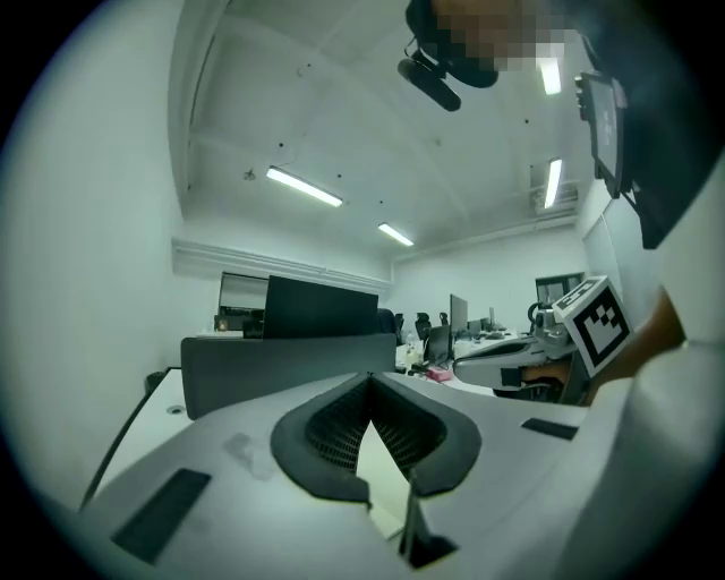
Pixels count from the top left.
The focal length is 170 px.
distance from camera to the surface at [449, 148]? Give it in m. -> 1.970 metres
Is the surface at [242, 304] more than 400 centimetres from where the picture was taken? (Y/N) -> N
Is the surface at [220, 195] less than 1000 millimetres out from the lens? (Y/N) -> N
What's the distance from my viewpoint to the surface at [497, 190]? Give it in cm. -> 263.7 centimetres
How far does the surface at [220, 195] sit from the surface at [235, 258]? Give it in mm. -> 1262 millimetres
